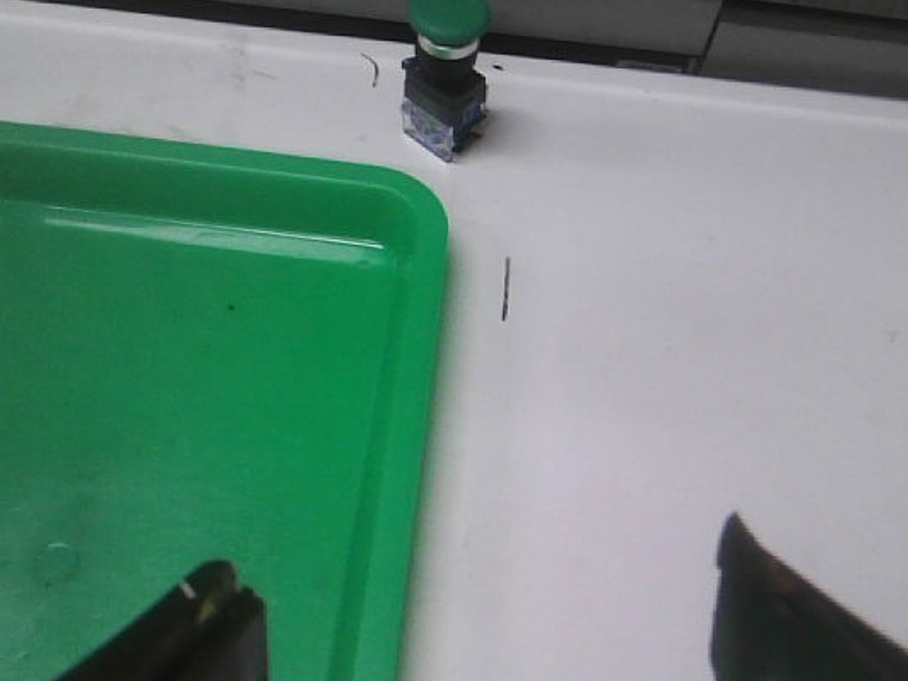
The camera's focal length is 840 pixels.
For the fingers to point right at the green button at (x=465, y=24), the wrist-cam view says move up.
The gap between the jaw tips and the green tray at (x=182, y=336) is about 28.9 centimetres.
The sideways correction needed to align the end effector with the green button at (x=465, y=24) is 0.6 centimetres left.
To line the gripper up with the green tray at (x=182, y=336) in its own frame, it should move 13.0 centimetres left and 3.9 centimetres down.
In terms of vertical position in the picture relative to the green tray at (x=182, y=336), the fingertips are further down.
